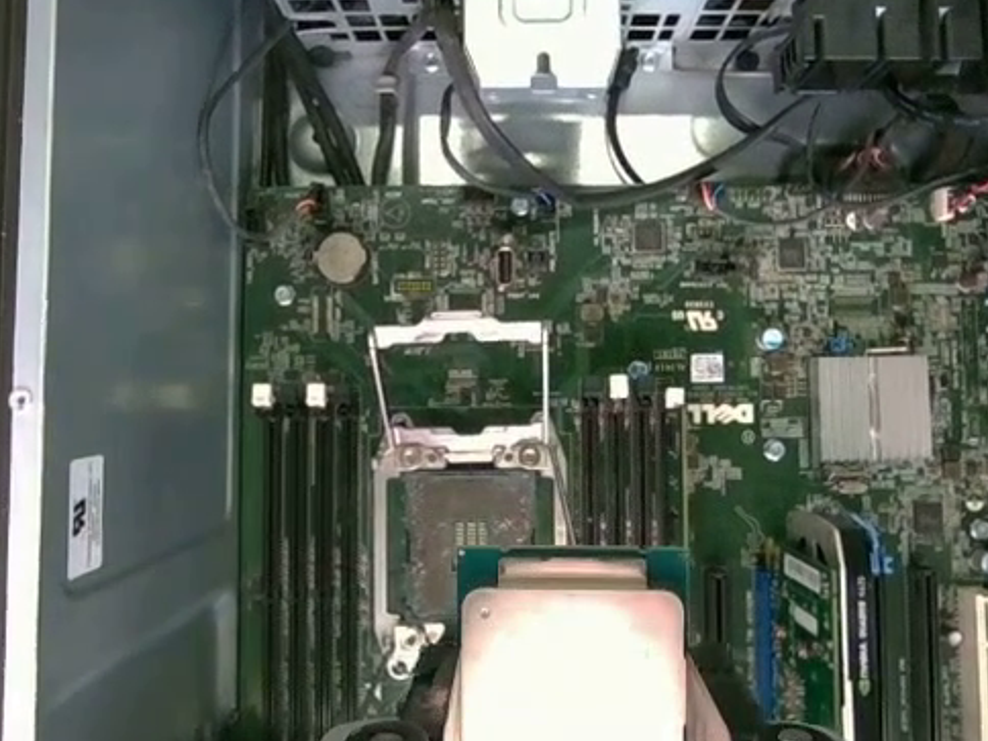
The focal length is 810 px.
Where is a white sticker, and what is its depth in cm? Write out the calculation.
Position in the image: (88, 519)
Edges: (85, 458), (85, 574)
Size in the image = 574 − 458 = 116 px
Real size ≈ 3.0 cm
Depth = focal length × real size ÷ size in the image = 810 × 3.0 ÷ 116 = 20.9 cm
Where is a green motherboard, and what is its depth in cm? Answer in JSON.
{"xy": [695, 252], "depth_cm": 32.7}
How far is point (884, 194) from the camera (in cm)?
32.6
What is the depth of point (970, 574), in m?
0.319
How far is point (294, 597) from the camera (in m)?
0.313
